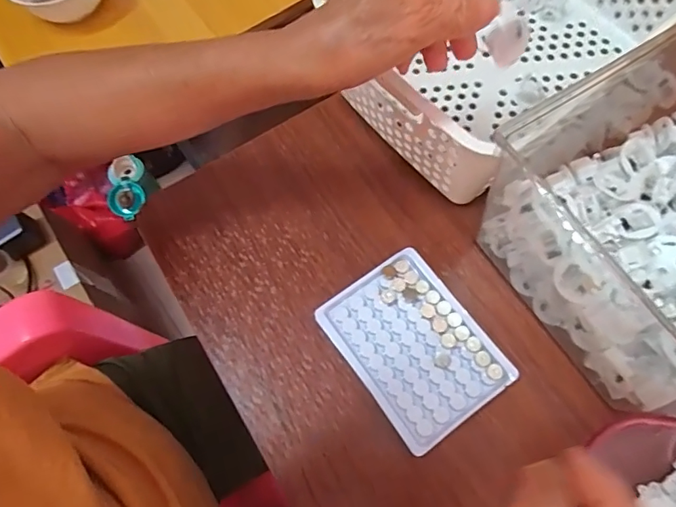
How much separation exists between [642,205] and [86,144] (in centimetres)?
40.2

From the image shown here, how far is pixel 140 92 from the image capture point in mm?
278

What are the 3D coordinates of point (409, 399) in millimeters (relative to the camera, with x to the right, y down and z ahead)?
(53, 108, 346)

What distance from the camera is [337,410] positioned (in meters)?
0.377

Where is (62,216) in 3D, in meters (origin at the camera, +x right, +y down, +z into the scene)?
(-0.540, -0.073, 0.916)

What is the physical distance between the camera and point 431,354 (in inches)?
14.03

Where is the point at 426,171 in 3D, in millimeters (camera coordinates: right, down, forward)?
(77, -71, 406)

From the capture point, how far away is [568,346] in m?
0.371

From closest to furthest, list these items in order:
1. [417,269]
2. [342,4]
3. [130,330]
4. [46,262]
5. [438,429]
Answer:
[342,4], [438,429], [417,269], [130,330], [46,262]

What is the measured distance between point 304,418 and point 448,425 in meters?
0.114

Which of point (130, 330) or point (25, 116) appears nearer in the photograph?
point (25, 116)

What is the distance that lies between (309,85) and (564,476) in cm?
22.3

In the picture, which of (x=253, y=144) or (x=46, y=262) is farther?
(x=46, y=262)

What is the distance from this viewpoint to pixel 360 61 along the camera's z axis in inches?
9.73

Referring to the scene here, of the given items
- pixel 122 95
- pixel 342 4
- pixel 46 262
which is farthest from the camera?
pixel 46 262

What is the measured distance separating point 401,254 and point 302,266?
8.6 cm

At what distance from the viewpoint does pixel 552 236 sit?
34.3 centimetres

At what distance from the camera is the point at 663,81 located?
0.431m

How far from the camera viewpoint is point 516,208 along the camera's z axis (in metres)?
0.339

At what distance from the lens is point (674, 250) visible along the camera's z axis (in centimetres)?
35.1

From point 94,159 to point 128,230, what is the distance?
0.685 metres

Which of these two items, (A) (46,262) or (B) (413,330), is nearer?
(B) (413,330)

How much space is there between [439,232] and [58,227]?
2.672 feet
